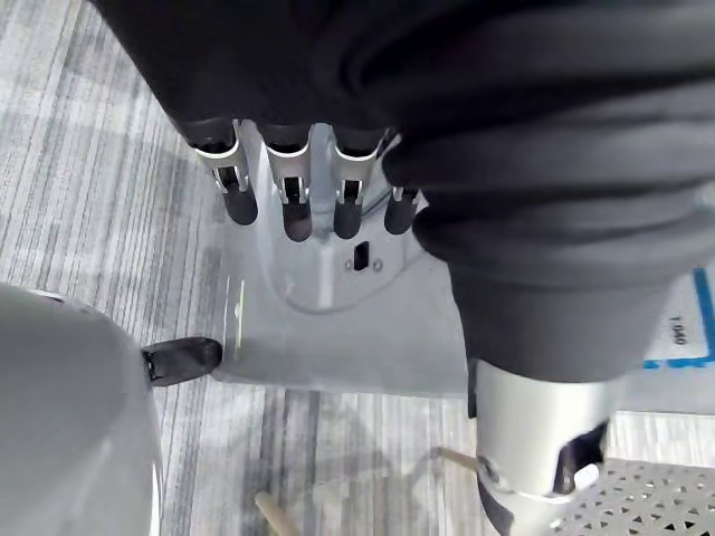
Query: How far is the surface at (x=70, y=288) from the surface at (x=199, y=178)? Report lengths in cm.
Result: I get 25.9 cm.
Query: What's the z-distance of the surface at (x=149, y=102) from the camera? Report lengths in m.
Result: Its depth is about 0.588 m.
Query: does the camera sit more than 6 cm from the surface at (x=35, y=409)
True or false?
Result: True
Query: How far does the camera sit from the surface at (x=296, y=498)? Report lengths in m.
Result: 0.572 m.
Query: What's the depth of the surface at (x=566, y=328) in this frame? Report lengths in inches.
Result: Looks like 2.6 in.
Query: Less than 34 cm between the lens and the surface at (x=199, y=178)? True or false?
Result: False
